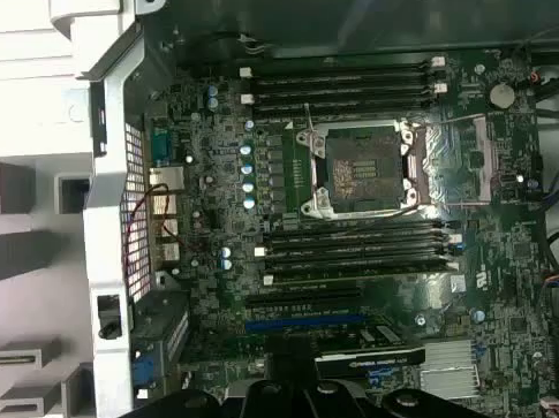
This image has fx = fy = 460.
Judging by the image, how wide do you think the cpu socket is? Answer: The cpu socket: about 8.6 cm.
